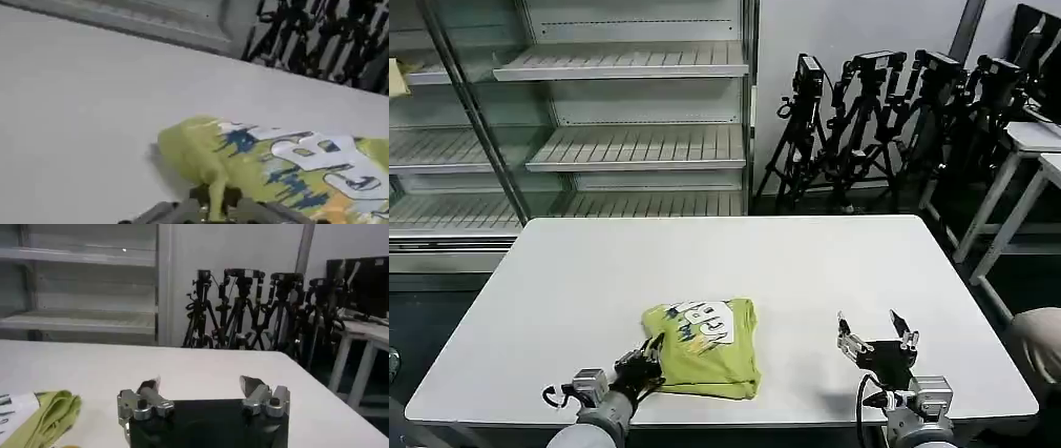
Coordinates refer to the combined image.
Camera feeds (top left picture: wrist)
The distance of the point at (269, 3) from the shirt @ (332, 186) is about 1395 mm.
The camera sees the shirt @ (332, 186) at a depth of 244 mm.
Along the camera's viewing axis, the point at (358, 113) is 523 mm out.
